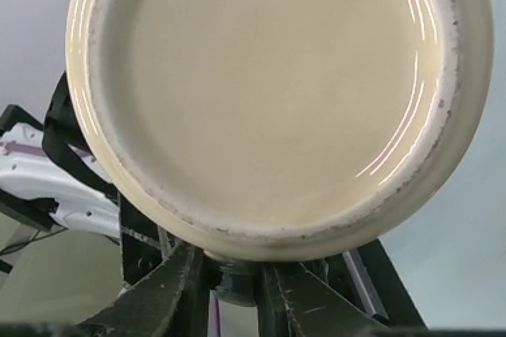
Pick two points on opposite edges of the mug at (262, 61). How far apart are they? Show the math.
Physical span ~ 8.0 cm
Endpoints: (67, 61), (491, 61)
Span in pixels = 491 - 67 = 424 px
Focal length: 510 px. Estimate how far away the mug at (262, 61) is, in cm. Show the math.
Depth = focal length * physical span / span in pixels = 510 * 8.0 / 424 = 9.6 cm
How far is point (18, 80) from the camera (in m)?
0.71
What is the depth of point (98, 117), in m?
0.10
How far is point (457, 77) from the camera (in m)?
0.09
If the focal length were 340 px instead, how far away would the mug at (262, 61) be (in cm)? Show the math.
Depth = focal length * physical span / span in pixels = 340 * 8.0 / 424 = 6.4 cm
